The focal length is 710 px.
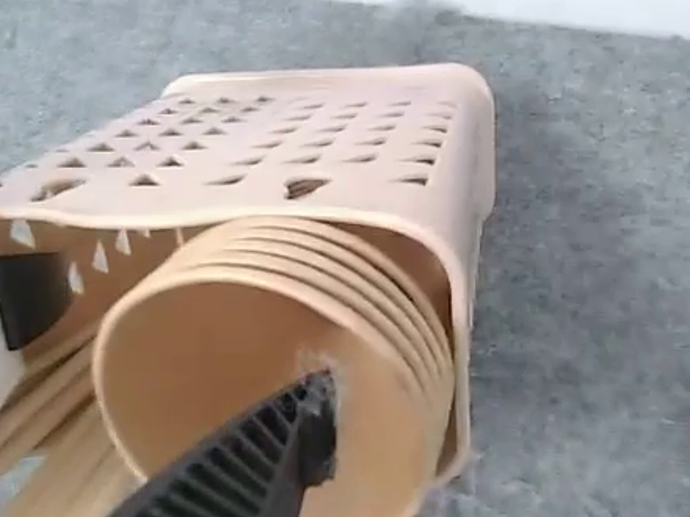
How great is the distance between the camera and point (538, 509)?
0.263 meters

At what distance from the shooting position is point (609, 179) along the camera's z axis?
30.2 centimetres

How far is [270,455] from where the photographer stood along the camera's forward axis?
11.1 centimetres

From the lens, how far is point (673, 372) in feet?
0.882

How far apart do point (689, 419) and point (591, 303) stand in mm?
56

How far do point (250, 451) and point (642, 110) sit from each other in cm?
26.6

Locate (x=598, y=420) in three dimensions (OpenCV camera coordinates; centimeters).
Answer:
(9.7, 6.2, 26.9)

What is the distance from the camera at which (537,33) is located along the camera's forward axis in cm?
33.8

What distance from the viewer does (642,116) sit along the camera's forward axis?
30.9 cm

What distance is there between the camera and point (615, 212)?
0.973ft

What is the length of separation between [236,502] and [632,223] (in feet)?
0.794

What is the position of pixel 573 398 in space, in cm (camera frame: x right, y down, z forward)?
(8.9, 5.5, 27.4)

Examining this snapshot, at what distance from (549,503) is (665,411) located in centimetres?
5.6

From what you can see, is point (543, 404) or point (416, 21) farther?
point (416, 21)

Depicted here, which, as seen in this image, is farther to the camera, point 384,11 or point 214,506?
point 384,11

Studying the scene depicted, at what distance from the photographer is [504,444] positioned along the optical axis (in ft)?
0.901

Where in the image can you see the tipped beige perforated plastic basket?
(342, 137)
